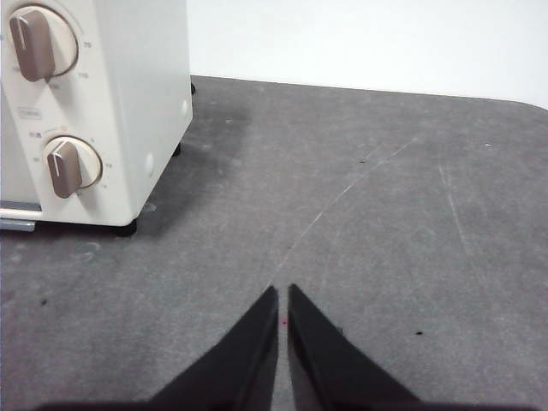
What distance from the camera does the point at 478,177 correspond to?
1.460 ft

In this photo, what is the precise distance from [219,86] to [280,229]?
15.31 inches

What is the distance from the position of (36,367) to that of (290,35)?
22.90 inches

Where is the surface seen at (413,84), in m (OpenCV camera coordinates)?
(0.233, -0.210, 0.679)

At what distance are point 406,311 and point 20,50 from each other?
10.89 inches

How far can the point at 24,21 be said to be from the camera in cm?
18.8

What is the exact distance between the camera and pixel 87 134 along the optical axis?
0.238 m

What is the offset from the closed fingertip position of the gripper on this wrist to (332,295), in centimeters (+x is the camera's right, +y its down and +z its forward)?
(3.6, 3.6, 15.4)

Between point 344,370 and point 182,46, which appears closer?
point 344,370

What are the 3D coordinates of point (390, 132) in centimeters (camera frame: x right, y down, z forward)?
(15.3, -10.1, 53.9)

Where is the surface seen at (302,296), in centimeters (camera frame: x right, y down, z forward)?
(0.6, 2.6, 11.0)

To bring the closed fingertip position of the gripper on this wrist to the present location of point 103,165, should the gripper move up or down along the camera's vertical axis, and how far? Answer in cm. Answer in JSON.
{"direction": "up", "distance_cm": 5.5}

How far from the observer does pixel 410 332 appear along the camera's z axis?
0.836ft

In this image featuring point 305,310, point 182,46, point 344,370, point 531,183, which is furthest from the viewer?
point 531,183

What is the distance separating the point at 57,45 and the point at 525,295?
35.0 centimetres

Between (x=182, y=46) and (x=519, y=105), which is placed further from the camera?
(x=519, y=105)

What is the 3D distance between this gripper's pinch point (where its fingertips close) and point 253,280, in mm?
163

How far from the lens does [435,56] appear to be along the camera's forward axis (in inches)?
25.61

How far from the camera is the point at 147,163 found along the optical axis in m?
0.295

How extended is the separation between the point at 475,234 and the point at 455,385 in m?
0.168

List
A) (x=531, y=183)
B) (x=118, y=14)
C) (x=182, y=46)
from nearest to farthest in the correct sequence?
(x=118, y=14) < (x=182, y=46) < (x=531, y=183)

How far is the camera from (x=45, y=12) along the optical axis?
0.651 ft

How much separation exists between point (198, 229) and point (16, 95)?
0.157 metres

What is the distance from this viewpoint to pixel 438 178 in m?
0.436

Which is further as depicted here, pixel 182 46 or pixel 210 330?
pixel 182 46

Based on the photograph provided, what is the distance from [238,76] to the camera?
0.678 meters

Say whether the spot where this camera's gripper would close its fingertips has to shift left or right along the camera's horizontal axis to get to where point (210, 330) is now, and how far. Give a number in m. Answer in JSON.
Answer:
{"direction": "left", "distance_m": 0.046}
